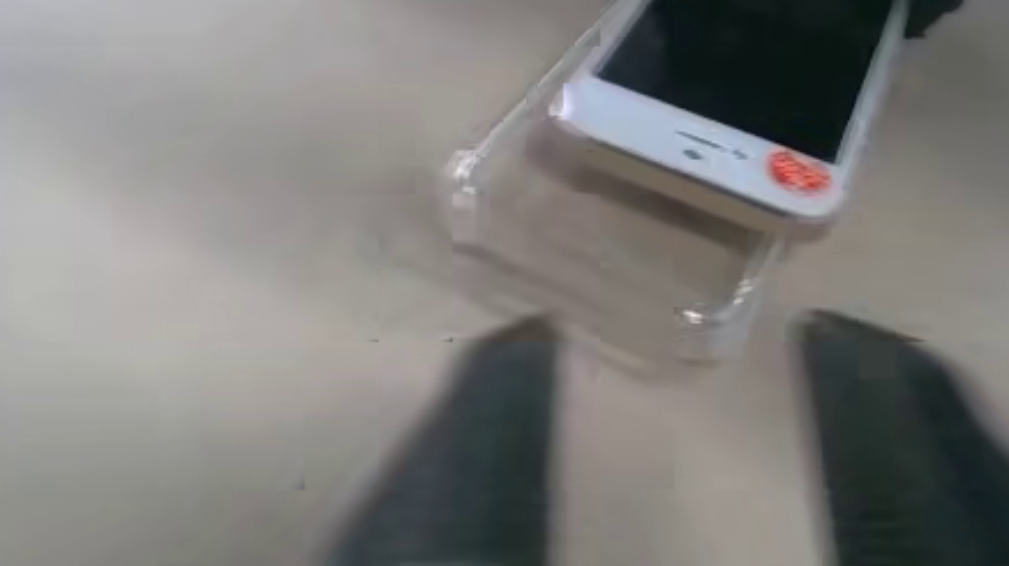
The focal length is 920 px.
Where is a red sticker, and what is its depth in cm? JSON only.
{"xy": [802, 176], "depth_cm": 16.0}
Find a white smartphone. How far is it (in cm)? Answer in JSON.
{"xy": [735, 86], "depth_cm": 17.5}
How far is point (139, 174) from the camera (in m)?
0.151
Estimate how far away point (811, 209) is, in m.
0.155
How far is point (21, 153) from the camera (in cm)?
14.9
